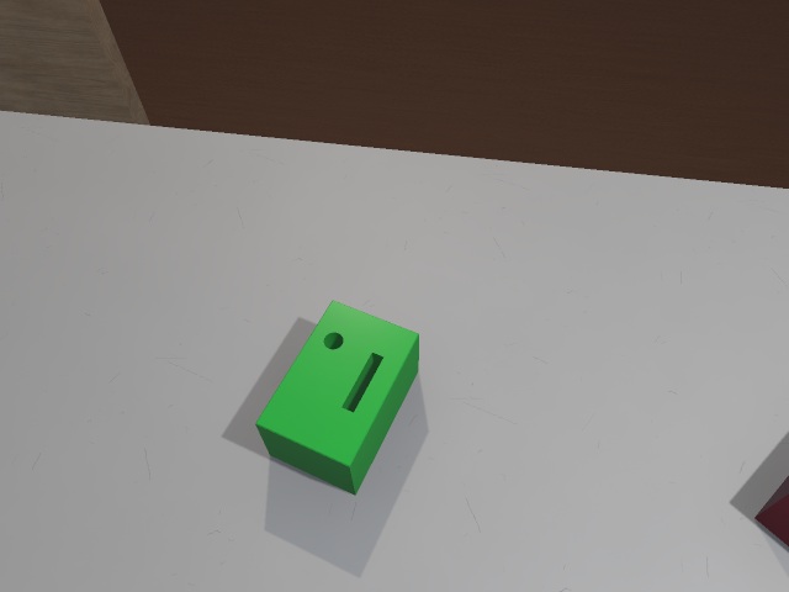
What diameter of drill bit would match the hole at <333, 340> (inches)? 0.4 in
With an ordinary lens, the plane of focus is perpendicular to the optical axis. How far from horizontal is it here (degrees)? 34°
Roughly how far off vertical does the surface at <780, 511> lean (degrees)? 0°
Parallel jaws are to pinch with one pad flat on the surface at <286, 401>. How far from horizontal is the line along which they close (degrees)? 90°
